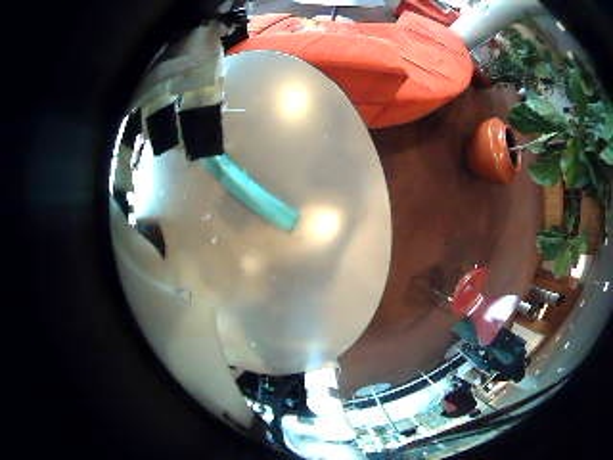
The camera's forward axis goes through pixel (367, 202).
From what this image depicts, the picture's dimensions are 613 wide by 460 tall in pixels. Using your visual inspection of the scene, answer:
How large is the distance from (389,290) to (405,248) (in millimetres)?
408

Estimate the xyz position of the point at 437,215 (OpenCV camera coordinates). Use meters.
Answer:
(0.651, 0.122, 1.252)

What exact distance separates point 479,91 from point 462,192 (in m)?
1.94

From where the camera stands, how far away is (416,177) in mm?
1175

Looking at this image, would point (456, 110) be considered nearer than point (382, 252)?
No

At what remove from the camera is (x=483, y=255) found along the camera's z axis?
1529mm

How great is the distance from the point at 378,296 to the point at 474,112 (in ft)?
7.64

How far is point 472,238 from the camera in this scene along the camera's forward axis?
4.677 feet

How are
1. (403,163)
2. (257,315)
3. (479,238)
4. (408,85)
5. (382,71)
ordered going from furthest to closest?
(479,238), (403,163), (408,85), (382,71), (257,315)

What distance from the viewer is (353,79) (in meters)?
0.44

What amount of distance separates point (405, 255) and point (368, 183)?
108.8cm

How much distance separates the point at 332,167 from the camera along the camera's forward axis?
0.23m

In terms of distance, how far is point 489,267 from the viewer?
5.244 feet

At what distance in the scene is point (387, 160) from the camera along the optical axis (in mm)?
1099

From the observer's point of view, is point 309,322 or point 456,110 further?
point 456,110

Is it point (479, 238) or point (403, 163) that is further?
point (479, 238)

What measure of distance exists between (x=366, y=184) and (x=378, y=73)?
1.606 feet

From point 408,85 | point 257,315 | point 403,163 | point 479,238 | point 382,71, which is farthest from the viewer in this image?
point 479,238

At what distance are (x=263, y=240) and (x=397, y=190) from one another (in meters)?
1.02

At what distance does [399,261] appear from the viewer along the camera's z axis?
1.15 meters

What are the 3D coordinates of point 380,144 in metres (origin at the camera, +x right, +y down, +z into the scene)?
(0.099, -0.453, 1.078)

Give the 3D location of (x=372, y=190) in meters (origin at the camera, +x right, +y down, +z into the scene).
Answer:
(0.009, -0.021, 0.253)

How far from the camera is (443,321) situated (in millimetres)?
1393
